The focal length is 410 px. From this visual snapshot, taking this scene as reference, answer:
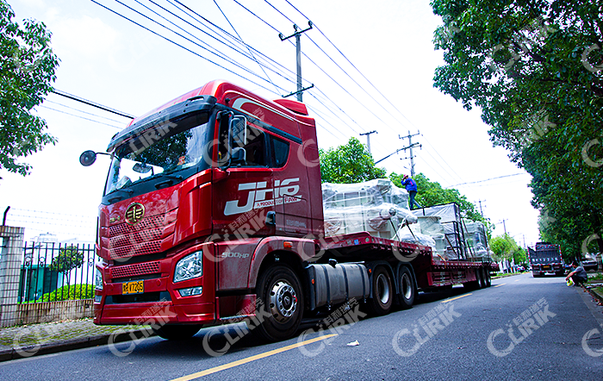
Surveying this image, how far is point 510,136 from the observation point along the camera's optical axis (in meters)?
15.2

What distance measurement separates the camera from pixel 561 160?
24.9ft

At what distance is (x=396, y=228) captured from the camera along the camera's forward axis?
9438mm

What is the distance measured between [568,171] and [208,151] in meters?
7.87

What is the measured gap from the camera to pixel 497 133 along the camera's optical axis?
53.5 ft

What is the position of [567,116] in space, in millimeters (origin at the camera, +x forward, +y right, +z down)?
(8117, 5240, -1452)

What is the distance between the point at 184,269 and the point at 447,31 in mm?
10782

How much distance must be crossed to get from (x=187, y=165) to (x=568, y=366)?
4.37m

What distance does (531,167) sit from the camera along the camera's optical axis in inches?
770

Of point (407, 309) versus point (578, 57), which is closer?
point (578, 57)

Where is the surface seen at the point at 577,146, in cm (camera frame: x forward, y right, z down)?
(654, 439, -70)

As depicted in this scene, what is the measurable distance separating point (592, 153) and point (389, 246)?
377cm

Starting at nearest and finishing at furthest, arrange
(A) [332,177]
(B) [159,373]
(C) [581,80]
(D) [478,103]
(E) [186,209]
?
(B) [159,373] → (E) [186,209] → (C) [581,80] → (D) [478,103] → (A) [332,177]

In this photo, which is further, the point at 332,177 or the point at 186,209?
the point at 332,177

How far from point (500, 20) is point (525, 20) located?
0.47m

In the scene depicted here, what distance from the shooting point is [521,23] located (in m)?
8.14

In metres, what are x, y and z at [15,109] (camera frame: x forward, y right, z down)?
(7.88, -5.46, -1.56)

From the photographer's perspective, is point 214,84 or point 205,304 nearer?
point 205,304

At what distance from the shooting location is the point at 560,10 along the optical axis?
8320 millimetres

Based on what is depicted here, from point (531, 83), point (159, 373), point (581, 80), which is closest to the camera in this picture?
point (159, 373)

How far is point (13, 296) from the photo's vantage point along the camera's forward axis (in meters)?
8.18

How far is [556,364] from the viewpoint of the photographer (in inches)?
144

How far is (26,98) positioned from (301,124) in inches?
211
